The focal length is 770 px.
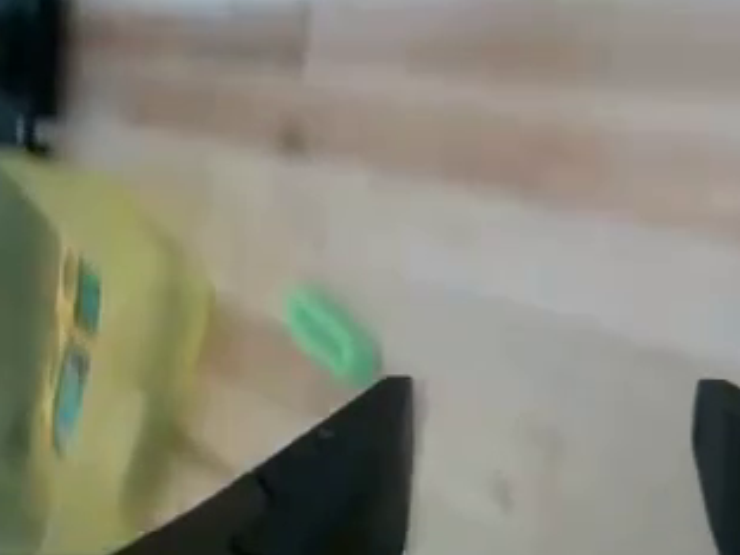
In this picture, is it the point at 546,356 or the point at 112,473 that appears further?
the point at 112,473

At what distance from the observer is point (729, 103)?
245mm

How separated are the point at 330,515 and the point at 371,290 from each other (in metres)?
0.303

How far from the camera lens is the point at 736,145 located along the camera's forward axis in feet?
0.799

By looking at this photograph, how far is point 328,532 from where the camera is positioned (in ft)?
0.228

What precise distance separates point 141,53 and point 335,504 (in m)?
0.500

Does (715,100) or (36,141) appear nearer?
(715,100)

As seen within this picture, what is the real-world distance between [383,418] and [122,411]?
0.426 metres

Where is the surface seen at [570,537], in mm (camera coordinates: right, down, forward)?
(79, 102, 293)

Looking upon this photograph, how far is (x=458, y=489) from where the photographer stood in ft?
1.096

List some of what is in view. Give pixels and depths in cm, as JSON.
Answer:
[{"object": "green block", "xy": [330, 337], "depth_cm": 37.7}]

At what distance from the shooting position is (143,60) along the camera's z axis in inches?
20.44

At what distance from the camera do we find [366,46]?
37.3 cm

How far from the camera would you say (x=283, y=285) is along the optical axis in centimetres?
42.0

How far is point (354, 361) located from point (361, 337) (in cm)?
1.5

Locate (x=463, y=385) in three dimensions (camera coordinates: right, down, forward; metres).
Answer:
(0.041, 0.047, 0.331)

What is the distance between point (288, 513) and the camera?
6.9 centimetres

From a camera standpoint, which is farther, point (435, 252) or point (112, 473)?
point (112, 473)
